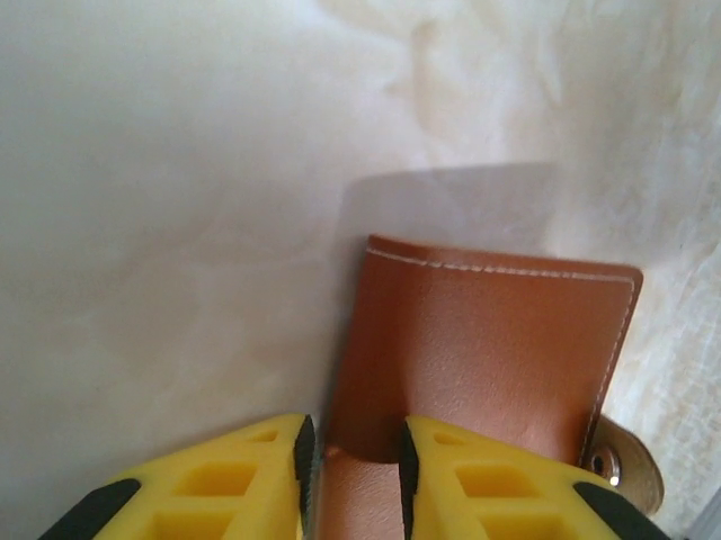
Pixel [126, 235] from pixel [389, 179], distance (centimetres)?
5.2

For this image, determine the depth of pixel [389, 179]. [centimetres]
9.3

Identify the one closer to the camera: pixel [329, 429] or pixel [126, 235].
pixel [126, 235]

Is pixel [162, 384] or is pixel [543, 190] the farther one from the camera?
pixel [543, 190]

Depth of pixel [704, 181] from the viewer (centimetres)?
20.9

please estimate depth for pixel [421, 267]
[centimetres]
8.6

